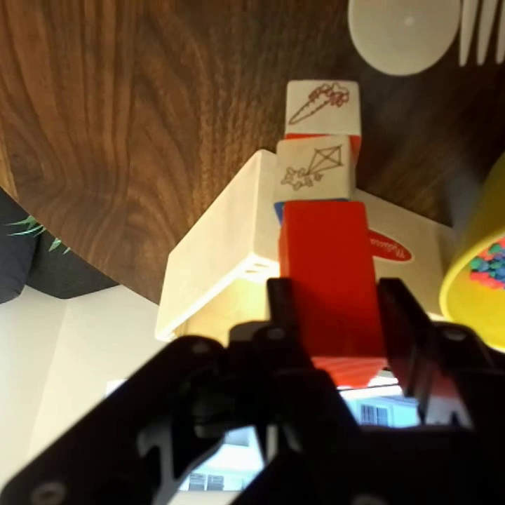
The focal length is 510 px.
1. Which of these is closer to the viewer: the white block @ 321,100 or the orange block @ 324,240?
orange block
2. What gripper opening do I need for the white block @ 321,100 (cm)? Digits only.
2.9
